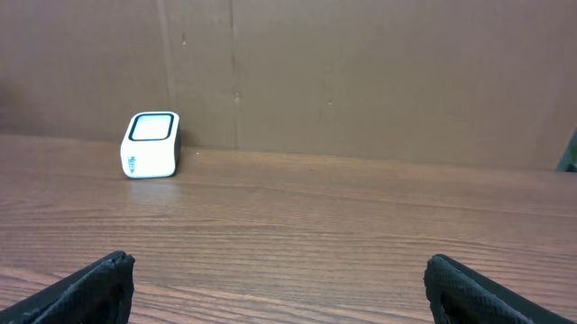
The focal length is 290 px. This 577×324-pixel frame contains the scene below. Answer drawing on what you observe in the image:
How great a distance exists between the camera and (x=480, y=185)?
0.53m

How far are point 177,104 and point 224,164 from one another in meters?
0.18

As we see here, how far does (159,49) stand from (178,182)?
0.28 m

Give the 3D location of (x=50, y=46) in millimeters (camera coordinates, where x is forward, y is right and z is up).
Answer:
(606, -492, 240)

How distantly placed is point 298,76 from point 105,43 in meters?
0.40

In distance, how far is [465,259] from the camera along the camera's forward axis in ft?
1.17

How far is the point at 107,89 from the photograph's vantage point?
63.1 cm

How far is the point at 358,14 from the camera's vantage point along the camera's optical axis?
1.687 ft

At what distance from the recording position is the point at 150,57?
1.935 ft

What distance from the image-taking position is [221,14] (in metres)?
0.54

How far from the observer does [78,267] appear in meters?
0.33

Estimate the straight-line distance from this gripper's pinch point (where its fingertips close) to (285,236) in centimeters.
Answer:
30.0

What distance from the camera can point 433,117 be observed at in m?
0.57

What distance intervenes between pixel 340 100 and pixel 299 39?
0.459 ft

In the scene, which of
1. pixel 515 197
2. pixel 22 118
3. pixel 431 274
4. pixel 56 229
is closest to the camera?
pixel 431 274

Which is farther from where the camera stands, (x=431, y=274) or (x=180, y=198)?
(x=180, y=198)

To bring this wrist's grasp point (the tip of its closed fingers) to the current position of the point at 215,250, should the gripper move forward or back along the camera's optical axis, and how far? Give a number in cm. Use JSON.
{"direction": "forward", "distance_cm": 26.5}

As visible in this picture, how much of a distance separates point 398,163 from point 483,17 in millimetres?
293

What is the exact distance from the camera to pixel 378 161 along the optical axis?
61.2 cm

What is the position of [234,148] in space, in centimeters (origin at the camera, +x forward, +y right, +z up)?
(65.4, -11.4, 2.7)

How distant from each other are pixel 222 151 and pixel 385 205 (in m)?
0.35

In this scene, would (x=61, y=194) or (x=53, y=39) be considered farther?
(x=53, y=39)

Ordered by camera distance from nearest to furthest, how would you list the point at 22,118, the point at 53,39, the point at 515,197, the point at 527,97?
the point at 515,197, the point at 527,97, the point at 53,39, the point at 22,118

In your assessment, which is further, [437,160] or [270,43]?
[437,160]

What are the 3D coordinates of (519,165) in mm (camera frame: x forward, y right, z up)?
(595, 480, -9)

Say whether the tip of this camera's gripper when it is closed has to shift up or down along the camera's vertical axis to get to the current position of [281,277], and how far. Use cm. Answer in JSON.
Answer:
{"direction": "down", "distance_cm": 9.5}

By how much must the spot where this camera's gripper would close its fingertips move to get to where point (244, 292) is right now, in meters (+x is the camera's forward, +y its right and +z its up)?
(0.212, -0.043, -0.103)
